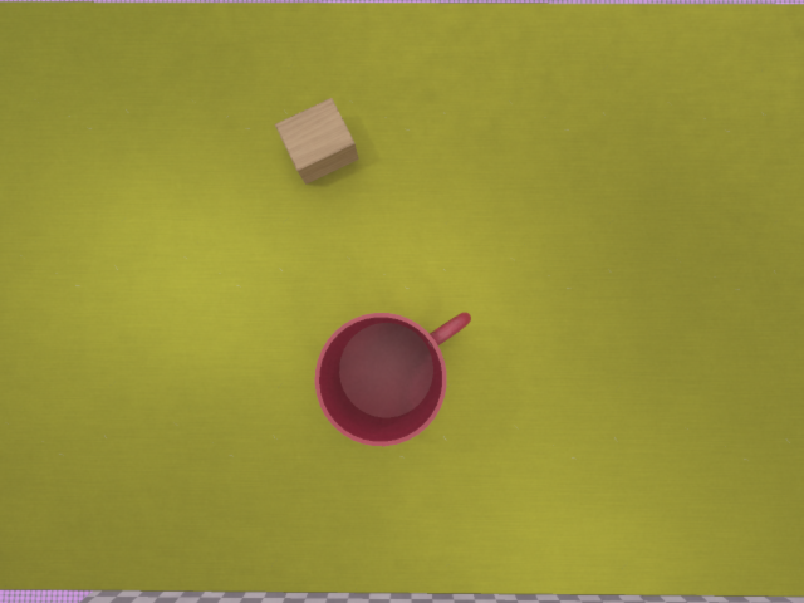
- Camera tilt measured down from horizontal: 85 degrees
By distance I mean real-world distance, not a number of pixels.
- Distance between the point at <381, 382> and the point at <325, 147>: 0.211 metres
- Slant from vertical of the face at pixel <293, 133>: 90 degrees
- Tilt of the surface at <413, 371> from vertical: 90 degrees
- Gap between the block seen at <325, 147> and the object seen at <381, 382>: 0.143 metres
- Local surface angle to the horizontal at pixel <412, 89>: 0 degrees
